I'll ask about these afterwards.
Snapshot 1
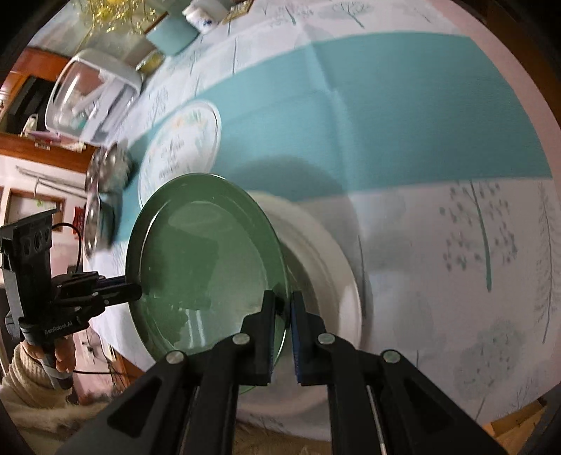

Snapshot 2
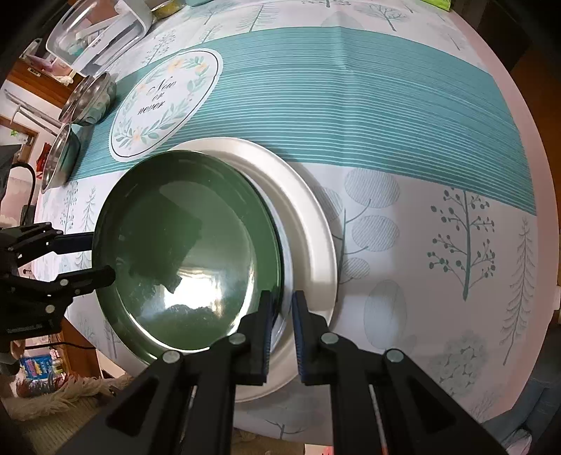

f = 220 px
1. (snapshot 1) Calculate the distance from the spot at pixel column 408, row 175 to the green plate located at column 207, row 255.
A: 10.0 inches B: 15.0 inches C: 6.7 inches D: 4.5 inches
C: 6.7 inches
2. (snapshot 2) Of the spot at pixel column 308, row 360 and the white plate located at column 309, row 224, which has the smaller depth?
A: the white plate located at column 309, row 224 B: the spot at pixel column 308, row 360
B: the spot at pixel column 308, row 360
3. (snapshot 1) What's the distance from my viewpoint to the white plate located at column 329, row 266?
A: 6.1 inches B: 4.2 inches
A: 6.1 inches
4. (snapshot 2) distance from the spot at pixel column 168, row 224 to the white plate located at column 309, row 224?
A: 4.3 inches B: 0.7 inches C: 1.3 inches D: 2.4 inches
A: 4.3 inches
